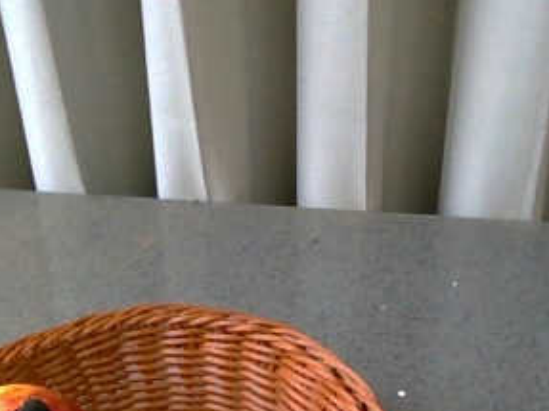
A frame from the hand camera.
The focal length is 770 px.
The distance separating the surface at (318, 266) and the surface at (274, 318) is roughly 8 cm.
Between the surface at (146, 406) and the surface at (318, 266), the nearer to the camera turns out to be the surface at (146, 406).
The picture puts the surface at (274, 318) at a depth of 54 cm.
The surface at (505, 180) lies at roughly 66 cm from the camera.
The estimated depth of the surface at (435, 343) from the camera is 51 cm.
